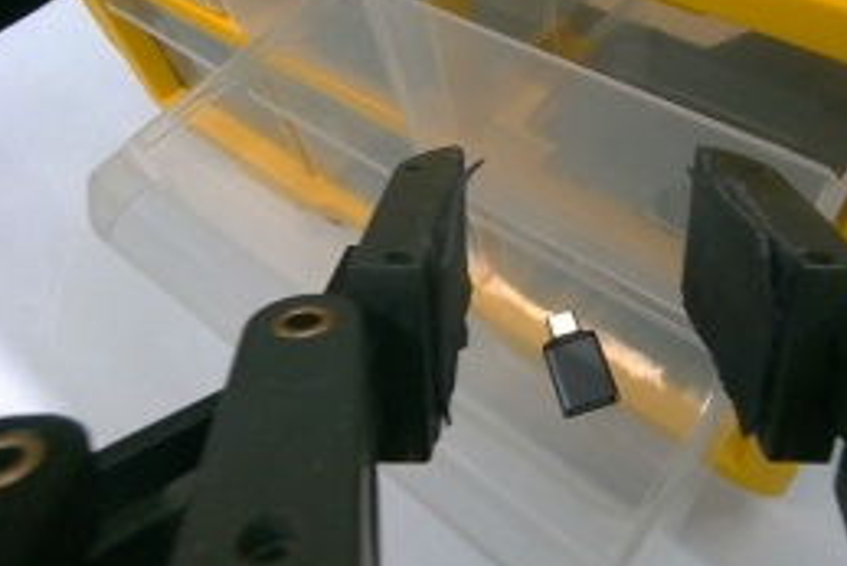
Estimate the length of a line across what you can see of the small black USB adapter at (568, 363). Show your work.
Actual span ≈ 1.4 cm
Edges: (550, 370), (603, 352)
Span in the image = √((603 - 550)² + (370 - 352)²) = 56 px
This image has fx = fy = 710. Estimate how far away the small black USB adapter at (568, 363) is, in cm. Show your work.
Depth = focal length × actual span / span in the image = 710 × 1.4 / 56 = 17.7 cm
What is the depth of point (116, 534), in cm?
6.2
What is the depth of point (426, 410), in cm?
8.0
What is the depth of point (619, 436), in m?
0.288
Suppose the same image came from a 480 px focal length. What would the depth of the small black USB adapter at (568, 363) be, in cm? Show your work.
Depth = focal length × actual span / span in the image = 480 × 1.4 / 56 = 12.0 cm
